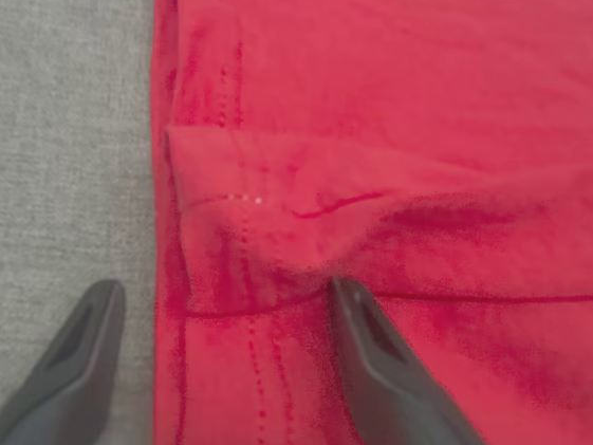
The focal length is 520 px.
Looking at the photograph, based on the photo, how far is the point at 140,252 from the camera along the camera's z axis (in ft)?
0.340

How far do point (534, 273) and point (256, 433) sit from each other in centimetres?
6.9

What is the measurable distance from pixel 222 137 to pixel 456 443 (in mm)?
72

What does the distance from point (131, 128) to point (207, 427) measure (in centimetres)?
6.9

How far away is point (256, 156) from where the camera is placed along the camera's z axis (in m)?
0.108

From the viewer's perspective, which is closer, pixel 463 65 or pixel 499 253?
pixel 499 253

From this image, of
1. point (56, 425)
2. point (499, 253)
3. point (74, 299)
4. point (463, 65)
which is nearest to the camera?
point (56, 425)

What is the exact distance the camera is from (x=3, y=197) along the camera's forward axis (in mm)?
100

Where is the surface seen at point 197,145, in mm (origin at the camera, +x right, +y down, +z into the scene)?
(-20, -16, 106)

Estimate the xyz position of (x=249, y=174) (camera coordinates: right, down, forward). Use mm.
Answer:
(-9, -10, 104)

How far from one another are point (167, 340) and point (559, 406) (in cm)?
8.2

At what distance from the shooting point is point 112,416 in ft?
0.290

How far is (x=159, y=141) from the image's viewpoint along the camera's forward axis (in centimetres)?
11.4

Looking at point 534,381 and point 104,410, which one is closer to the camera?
point 104,410

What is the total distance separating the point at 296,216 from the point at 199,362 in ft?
0.112

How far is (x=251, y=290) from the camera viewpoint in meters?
0.100

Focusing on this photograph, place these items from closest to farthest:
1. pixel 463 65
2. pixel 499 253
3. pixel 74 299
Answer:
pixel 74 299
pixel 499 253
pixel 463 65

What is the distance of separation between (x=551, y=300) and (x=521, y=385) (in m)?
0.020

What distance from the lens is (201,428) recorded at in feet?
0.285

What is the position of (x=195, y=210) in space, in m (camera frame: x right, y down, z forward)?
(-0.019, -0.002, 0.098)

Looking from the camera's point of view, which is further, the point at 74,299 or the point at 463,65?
the point at 463,65

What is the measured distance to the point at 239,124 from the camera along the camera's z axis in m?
0.119

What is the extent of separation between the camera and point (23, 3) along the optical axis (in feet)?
0.411
